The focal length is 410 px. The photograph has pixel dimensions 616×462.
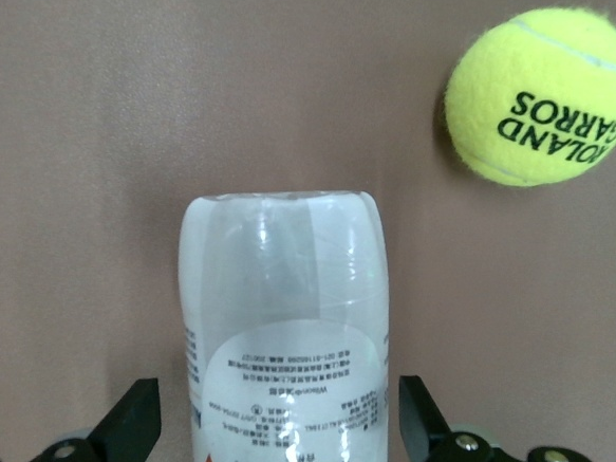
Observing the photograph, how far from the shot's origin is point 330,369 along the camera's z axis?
0.123 meters

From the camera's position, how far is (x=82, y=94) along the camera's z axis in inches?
6.41

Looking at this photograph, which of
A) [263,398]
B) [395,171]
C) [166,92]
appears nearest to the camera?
[263,398]

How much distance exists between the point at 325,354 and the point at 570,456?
6.5 centimetres

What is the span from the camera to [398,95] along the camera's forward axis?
0.623 ft

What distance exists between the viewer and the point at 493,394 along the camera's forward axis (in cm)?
22.1

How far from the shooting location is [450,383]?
21.4 centimetres

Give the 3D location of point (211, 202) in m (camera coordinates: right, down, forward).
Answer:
(-0.031, -0.009, 0.133)

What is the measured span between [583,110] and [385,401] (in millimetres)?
122

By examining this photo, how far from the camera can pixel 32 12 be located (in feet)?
0.512

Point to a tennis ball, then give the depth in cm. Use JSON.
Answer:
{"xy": [542, 97], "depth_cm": 14.1}

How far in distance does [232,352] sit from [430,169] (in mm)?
129

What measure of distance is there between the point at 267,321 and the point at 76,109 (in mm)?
118

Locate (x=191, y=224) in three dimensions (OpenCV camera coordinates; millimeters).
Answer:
(-39, -2, 135)

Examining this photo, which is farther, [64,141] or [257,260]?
[64,141]

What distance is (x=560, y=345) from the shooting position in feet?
0.742

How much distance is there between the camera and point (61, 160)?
16.4cm

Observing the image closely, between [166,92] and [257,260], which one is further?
[166,92]
